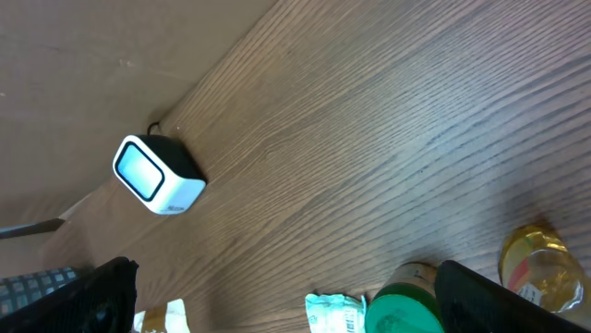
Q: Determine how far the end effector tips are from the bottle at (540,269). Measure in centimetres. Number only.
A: 20.4
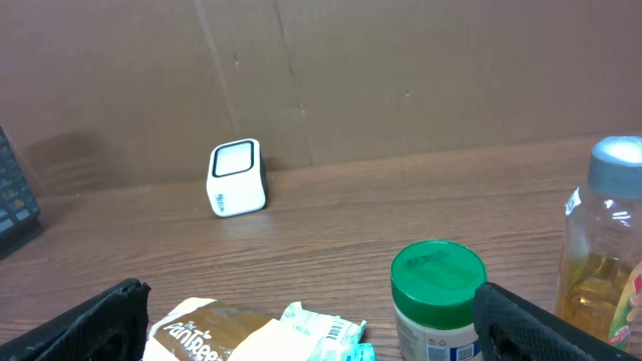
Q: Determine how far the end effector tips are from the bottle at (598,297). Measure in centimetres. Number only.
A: 20.6
